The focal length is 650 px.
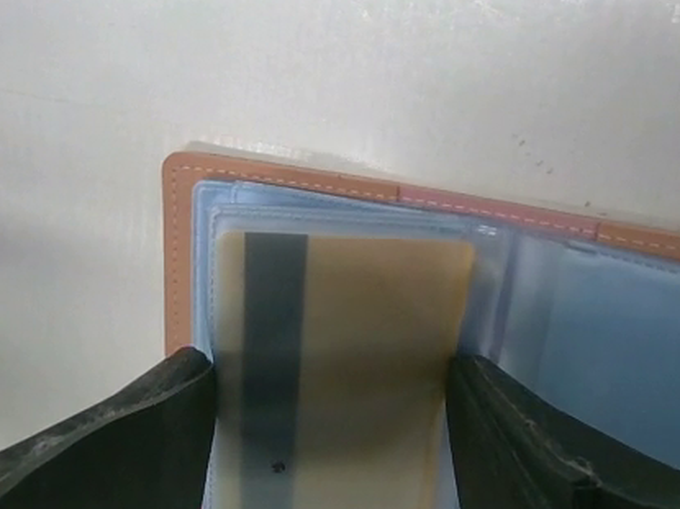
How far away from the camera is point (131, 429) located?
0.093 meters

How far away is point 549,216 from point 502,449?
0.057 meters

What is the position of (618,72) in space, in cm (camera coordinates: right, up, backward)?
(5.4, 3.5, -12.6)

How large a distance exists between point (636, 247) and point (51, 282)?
15.5 cm

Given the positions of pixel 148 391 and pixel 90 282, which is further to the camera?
pixel 90 282

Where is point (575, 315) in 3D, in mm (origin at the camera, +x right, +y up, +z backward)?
(51, -13, -137)

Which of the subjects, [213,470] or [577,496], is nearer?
[577,496]

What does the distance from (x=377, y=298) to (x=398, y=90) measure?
46 millimetres

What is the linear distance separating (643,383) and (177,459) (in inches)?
3.83

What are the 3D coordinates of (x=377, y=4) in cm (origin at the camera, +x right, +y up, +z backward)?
(0.8, 5.2, -13.6)

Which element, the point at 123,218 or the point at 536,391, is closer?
the point at 536,391

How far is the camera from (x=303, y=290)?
125 mm

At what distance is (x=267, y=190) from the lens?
0.154 m

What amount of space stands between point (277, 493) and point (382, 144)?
0.079 metres

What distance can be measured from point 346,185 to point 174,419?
0.066 m

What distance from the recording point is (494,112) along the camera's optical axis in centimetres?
13.5

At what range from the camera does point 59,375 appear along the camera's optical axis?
0.646ft

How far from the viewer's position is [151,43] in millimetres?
154

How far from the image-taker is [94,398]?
0.640 ft

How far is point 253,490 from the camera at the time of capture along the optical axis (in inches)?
5.30

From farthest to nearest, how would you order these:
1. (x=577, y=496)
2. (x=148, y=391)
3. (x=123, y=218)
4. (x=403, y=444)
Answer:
(x=123, y=218), (x=403, y=444), (x=148, y=391), (x=577, y=496)

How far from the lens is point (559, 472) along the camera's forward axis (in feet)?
0.254

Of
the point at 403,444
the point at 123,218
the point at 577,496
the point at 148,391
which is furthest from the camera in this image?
the point at 123,218
